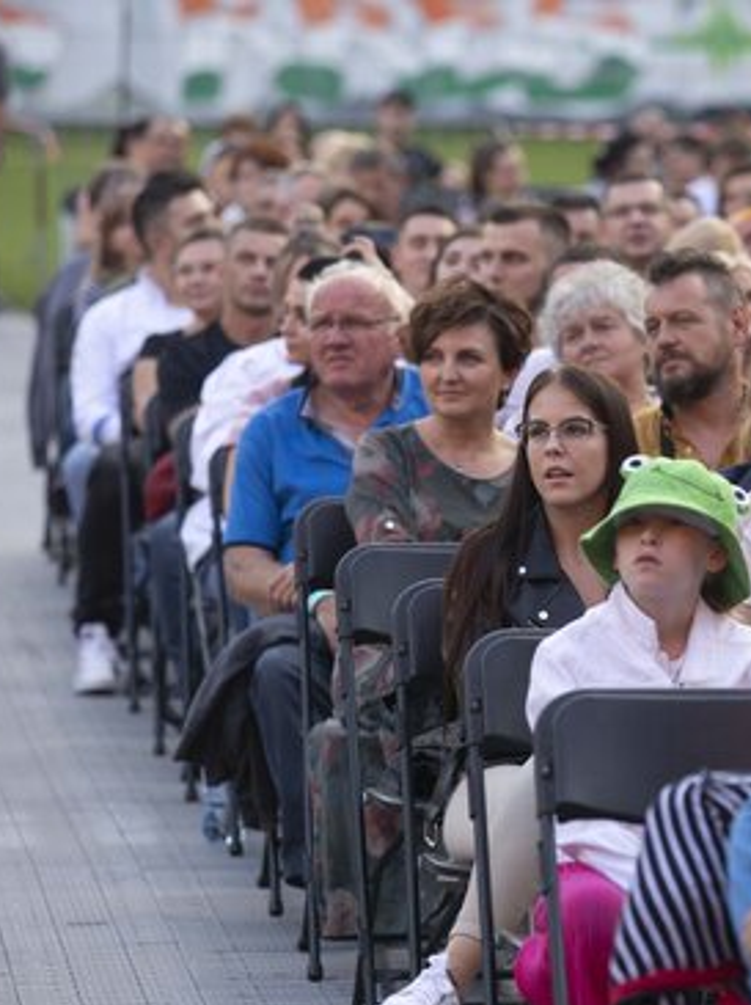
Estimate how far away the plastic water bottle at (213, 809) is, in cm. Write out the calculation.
Endpoints: (218, 784), (210, 841)
True size: about 17.0 cm
Apparent size = sqrt((218 - 210)^2 + (841 - 784)^2) = 58 px
Focal length: about 6770 px
Distance = focal length * true size / apparent size = 6770 * 17.0 / 58 = 1984.3 cm
